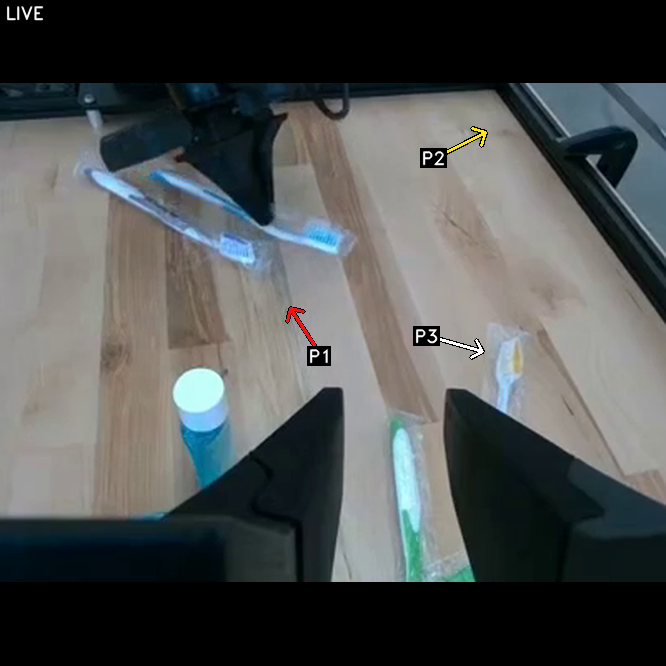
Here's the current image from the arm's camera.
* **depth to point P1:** 38.6 centimeters
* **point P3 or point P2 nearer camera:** Point P3
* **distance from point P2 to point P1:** 29.8 centimeters
